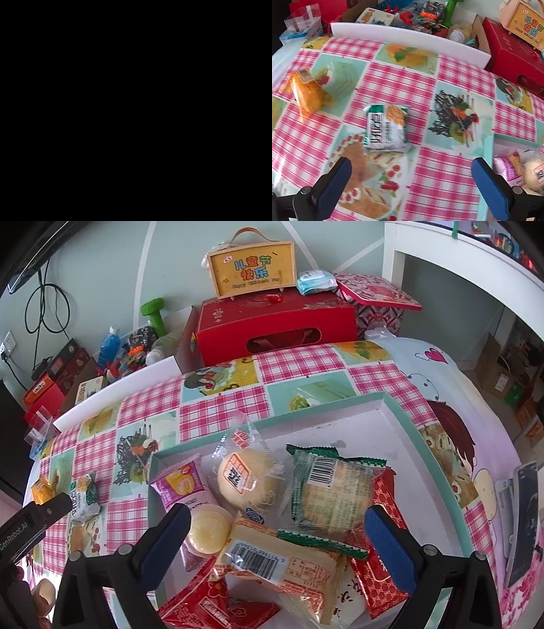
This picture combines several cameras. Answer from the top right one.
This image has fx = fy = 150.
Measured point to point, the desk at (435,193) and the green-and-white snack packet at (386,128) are 4.3 inches apart.
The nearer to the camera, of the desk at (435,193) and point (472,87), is the desk at (435,193).
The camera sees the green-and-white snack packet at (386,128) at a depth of 7.5 inches.
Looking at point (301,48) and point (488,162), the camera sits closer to point (488,162).
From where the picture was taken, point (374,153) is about 7.8 inches away.
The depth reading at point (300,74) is 7.5 inches.
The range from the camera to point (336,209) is 5.9 inches.
